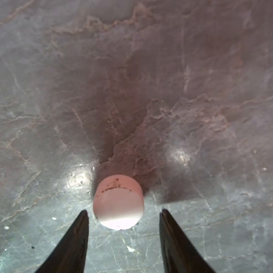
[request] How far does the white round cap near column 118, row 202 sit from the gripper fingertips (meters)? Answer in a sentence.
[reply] The white round cap near column 118, row 202 sits 0.013m from the gripper's fingertips.
